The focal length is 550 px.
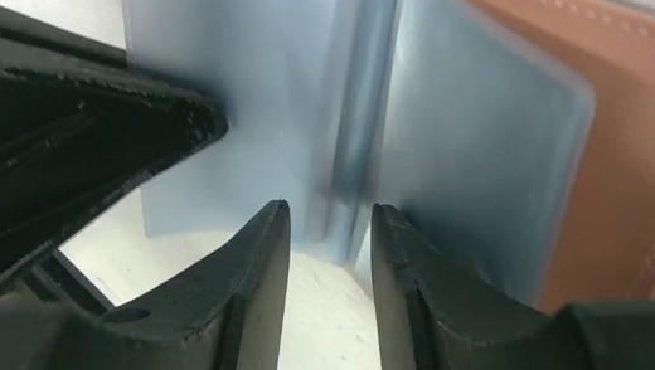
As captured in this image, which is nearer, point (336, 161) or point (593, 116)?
point (593, 116)

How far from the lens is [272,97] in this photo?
0.494ft

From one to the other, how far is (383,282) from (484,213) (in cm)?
3.3

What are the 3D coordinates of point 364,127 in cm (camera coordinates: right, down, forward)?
(1.0, -1.6, 14.8)

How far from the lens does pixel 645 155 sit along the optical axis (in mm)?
112

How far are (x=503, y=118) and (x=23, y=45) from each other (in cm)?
10.5

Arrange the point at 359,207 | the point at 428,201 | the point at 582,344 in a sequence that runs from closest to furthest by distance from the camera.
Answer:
the point at 582,344, the point at 428,201, the point at 359,207

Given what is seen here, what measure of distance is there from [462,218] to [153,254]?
176mm

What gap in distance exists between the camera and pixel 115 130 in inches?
5.17

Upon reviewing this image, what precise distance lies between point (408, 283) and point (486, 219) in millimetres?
48

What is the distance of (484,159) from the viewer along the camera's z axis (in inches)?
4.91

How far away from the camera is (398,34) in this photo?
13.3 cm

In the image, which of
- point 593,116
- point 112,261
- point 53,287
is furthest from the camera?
point 53,287

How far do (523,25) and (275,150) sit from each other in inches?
2.99

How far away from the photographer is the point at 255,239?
0.366 feet

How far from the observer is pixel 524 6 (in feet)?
0.374

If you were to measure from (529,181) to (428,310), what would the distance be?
54 millimetres

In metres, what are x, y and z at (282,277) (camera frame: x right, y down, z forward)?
(-0.010, 0.021, 0.127)

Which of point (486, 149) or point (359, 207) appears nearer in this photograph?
point (486, 149)

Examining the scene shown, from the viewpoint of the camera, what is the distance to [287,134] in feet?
0.507

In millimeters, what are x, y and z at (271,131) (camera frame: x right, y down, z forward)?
(-16, -15, 156)

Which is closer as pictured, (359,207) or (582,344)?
(582,344)

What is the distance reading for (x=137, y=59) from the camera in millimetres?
152
